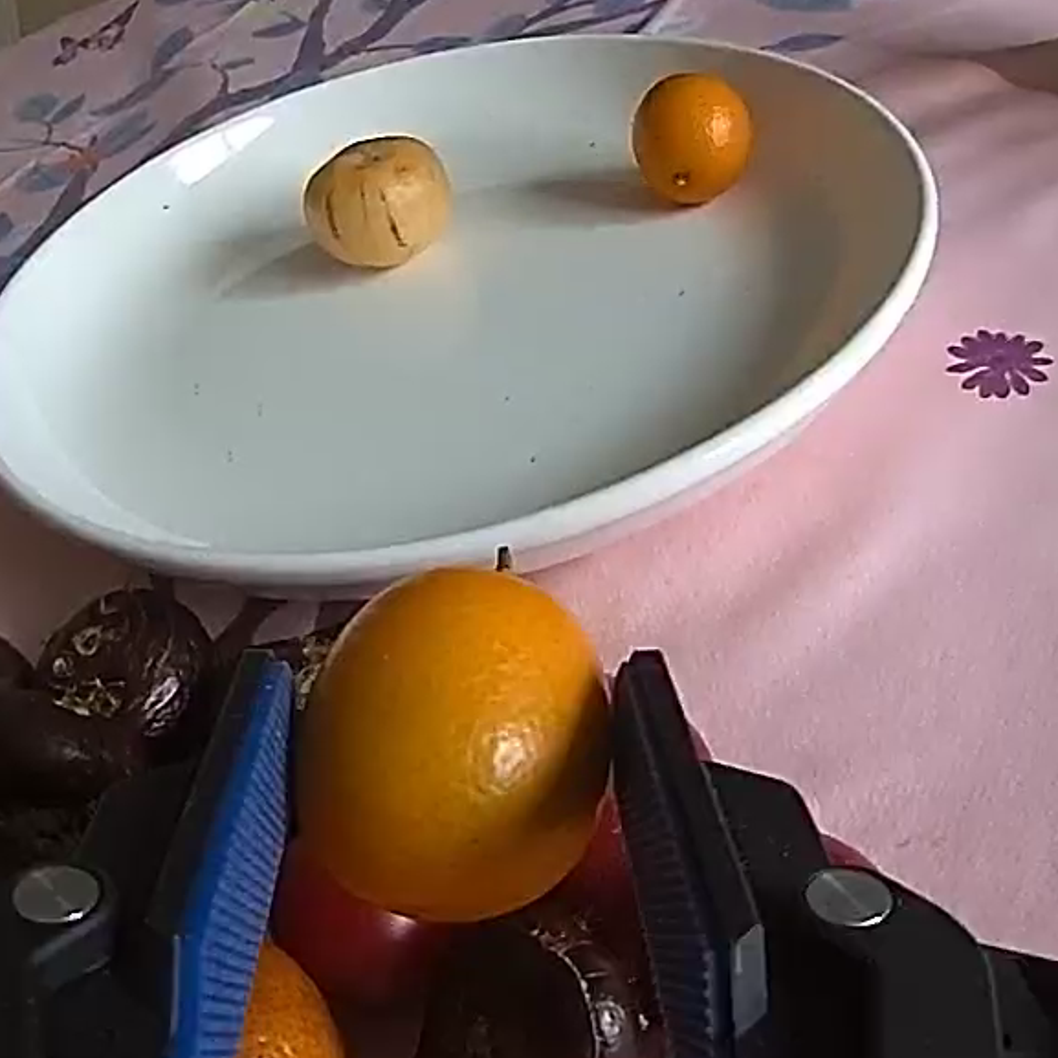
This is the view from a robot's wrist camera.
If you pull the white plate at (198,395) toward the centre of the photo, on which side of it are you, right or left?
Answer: right
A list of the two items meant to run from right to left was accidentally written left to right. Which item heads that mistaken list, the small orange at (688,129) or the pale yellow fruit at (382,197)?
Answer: the pale yellow fruit
